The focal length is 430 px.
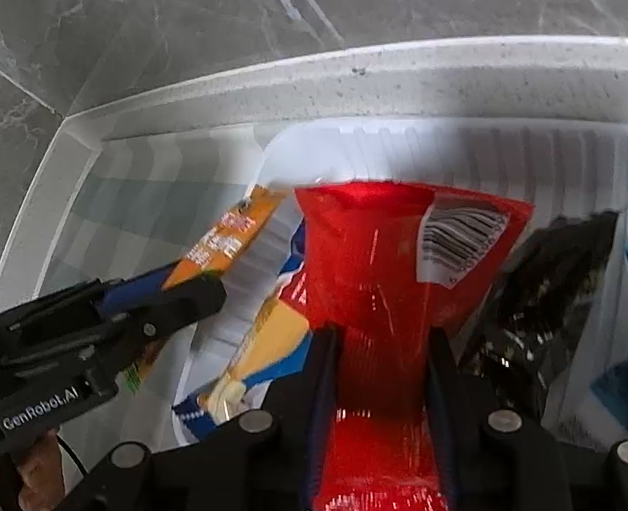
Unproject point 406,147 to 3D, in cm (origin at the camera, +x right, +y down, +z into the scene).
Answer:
(4.7, -5.5, 21.1)

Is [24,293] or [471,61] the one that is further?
[24,293]

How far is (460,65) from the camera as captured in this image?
0.552ft

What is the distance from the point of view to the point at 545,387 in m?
0.134

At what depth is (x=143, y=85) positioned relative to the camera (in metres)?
0.329

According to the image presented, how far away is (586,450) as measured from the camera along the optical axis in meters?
0.067

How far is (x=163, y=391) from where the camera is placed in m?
0.277

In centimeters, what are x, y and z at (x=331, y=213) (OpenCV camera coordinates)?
(0.5, -1.1, 11.4)

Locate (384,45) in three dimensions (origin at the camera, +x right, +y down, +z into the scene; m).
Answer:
(0.033, -0.104, 0.193)

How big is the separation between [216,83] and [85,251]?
0.252 metres

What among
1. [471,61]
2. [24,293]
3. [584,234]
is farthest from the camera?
[24,293]

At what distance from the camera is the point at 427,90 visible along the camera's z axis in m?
0.192

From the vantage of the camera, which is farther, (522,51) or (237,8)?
(237,8)

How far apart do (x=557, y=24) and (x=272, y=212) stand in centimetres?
15.6

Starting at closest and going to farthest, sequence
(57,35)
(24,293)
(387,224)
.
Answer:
(387,224) < (57,35) < (24,293)

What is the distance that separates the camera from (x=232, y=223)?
0.695 feet

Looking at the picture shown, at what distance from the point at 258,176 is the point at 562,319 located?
7.22 inches

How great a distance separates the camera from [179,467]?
0.246ft

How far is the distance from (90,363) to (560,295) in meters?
0.169

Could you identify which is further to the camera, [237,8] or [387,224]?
[237,8]

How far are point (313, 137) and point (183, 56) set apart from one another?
11.8 centimetres

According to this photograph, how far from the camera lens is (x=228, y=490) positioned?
65 millimetres

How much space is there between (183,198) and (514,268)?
0.886 feet
